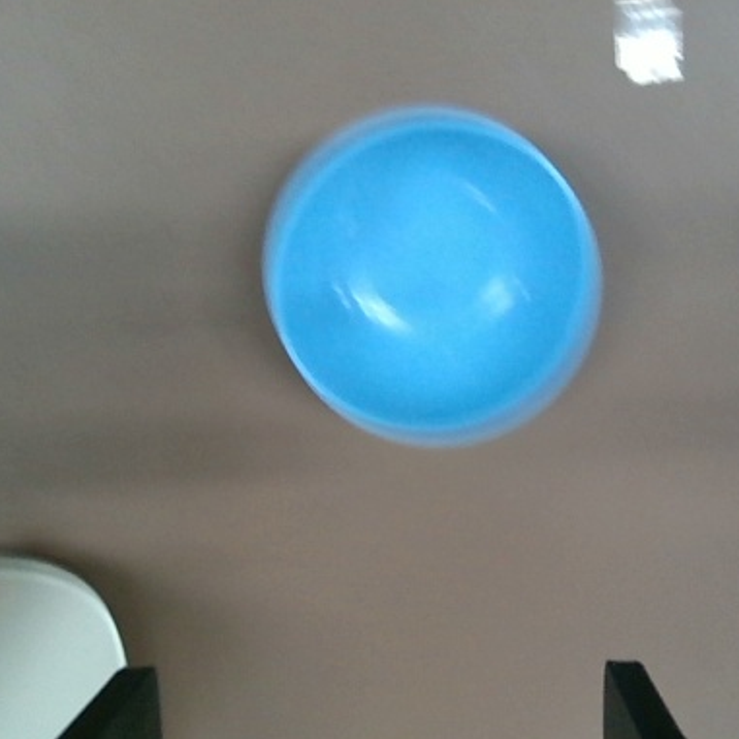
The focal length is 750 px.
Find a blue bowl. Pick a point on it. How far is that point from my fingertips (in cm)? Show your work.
Where the fingertips would meet: pixel (385, 678), depth ≈ 16.4 cm
Blue bowl: pixel (433, 255), depth ≈ 34.7 cm
Ahead = object depth − fingertip depth = 34.7 − 16.4 = 18.3 cm
Right of the fingertips ≈ 1.1 cm
Down from the fingertips ≈ -12.6 cm
Total distance = √(ahead² + right² + down²) = √(18.3² + 1.1² + (-12.6)²) = 22.2 cm
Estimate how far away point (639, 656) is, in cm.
44.6
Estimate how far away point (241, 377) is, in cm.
37.6
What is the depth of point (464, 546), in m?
0.41
